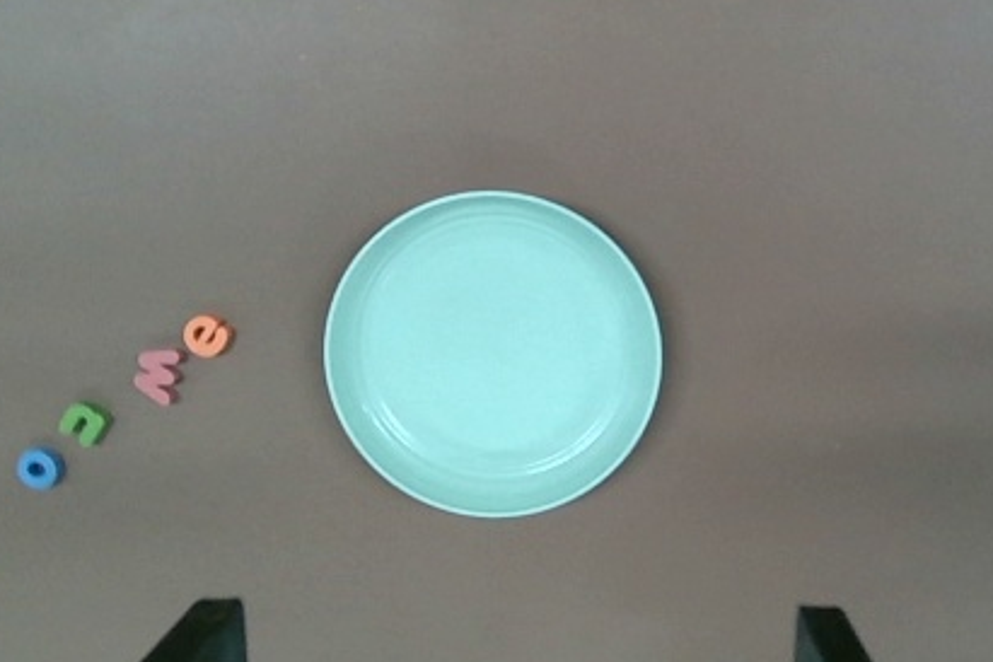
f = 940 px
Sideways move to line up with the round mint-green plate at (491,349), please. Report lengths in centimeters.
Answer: Left: 4.6cm
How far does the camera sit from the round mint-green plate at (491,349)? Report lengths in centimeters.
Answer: 57.2cm
